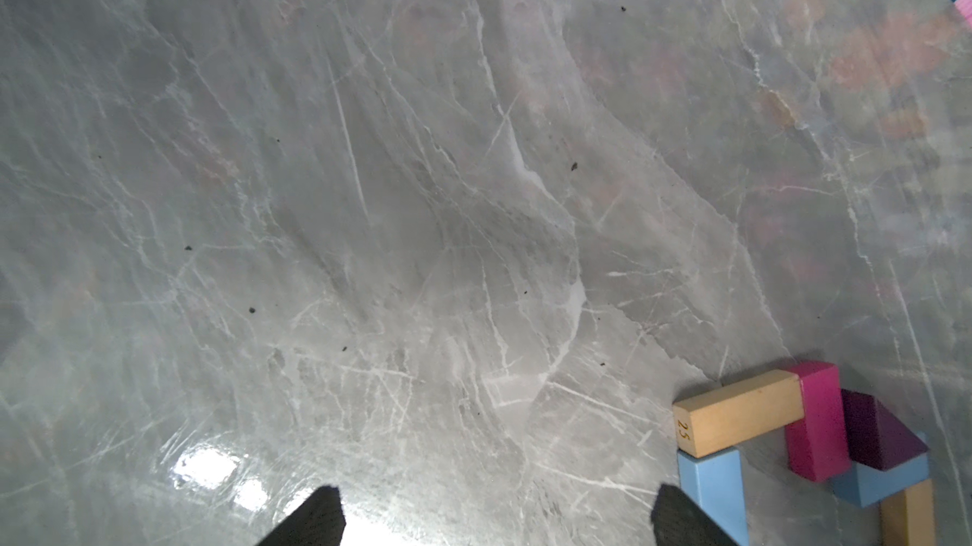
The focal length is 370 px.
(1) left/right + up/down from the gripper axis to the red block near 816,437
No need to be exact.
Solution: In the tool frame, pointing the fingers straight at the red block near 816,437 calls for a shift of 18 cm right and 8 cm down.
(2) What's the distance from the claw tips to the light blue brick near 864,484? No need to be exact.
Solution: 26 cm.
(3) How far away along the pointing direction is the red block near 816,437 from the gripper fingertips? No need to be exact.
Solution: 9 cm in the pointing direction.
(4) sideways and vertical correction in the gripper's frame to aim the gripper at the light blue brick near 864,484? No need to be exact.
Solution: Move the gripper 22 cm right and 11 cm down.
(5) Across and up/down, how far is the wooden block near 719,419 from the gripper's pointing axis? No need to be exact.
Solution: The alignment correction needed for the wooden block near 719,419 in the gripper's frame is 12 cm right and 6 cm down.
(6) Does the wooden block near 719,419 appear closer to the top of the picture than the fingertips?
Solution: Yes.
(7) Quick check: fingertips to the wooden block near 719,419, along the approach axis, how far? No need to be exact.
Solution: Around 9 cm to go.
